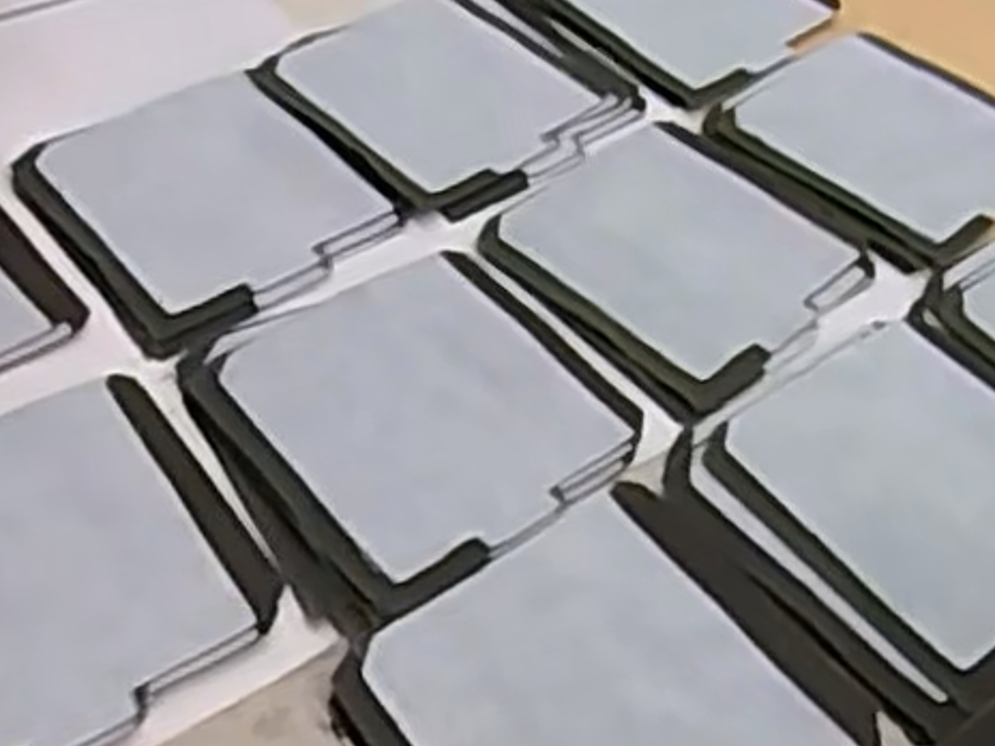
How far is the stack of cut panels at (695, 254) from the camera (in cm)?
63.5
